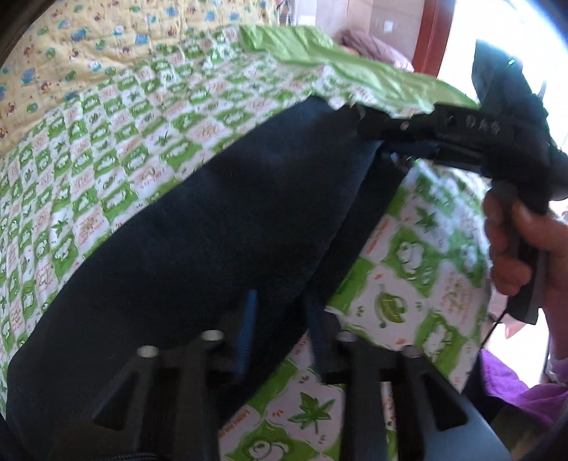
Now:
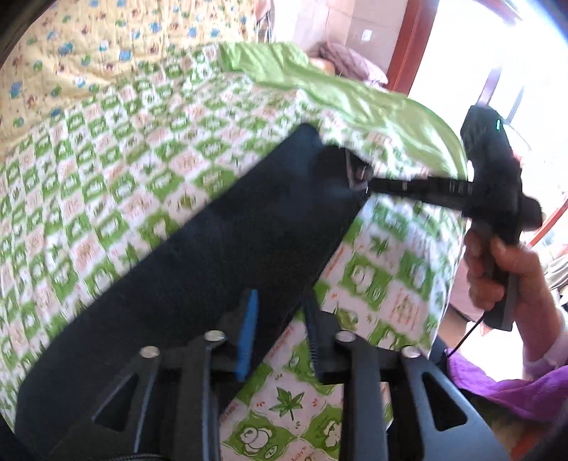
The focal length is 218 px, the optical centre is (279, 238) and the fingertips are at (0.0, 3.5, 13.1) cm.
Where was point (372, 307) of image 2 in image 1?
[421, 292]
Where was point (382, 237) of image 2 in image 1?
[428, 210]
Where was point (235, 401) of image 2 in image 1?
[245, 408]
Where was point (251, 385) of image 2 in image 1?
[268, 390]
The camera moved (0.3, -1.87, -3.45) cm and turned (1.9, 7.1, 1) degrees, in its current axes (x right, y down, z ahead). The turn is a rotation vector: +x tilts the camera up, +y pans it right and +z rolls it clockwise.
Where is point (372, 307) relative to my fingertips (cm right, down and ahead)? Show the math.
Same point in image 1: (421, 292)
Lens distortion: too large to triangulate
Depth: about 16.6 cm
Right of the camera: about 7.9 cm
Down from the camera: about 5.8 cm
Offset = (right, down, depth) - fingertips = (7.9, 5.8, 16.6) - (0.0, 3.5, 13.1) = (7.9, 2.3, 3.5) cm
Would closing now pinch that exact spot? no
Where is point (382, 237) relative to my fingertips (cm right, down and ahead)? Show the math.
Same point in image 1: (428, 210)
Lens distortion: too large to triangulate
Depth: about 20.2 cm
Right of the camera: about 10.4 cm
Down from the camera: about -0.1 cm
Offset = (right, down, depth) - fingertips = (10.4, -0.1, 20.2) - (0.0, 3.5, 13.1) = (10.4, -3.6, 7.1) cm
Would closing now pinch that exact spot? no
